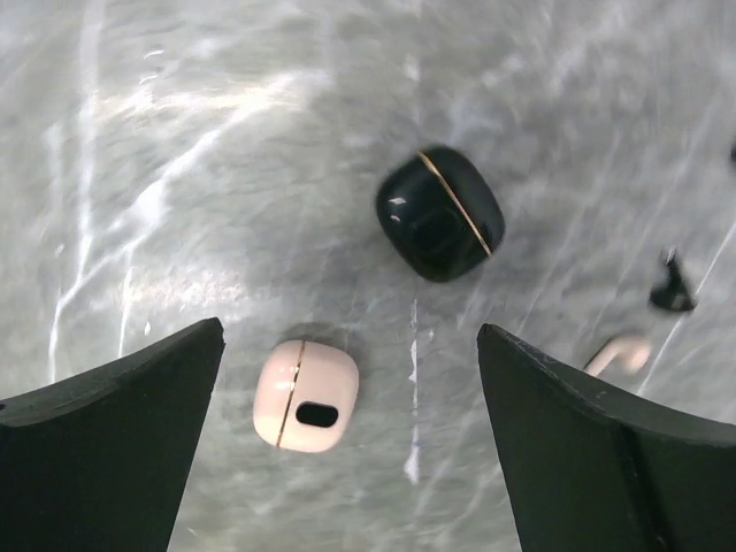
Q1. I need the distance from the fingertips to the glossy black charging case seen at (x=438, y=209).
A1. 6.2 cm.

